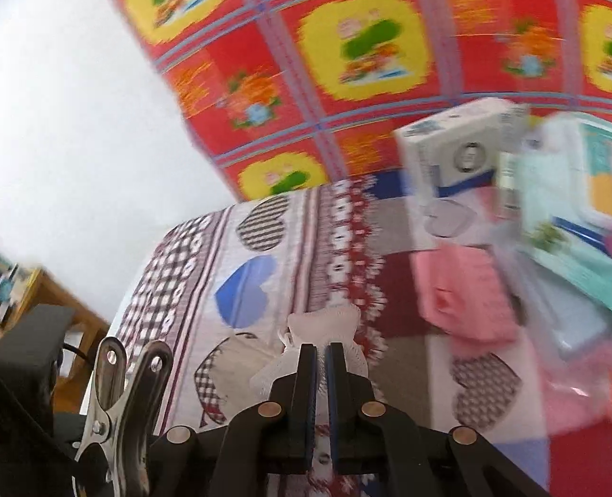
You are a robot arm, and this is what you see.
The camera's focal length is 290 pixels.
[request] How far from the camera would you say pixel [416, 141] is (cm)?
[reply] 22.2
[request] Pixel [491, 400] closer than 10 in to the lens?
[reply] yes
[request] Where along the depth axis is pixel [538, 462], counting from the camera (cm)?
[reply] 9.5
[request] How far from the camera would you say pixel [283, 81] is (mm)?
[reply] 264
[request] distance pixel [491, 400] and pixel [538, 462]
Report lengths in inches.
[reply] 2.2
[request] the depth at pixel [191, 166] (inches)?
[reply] 14.7
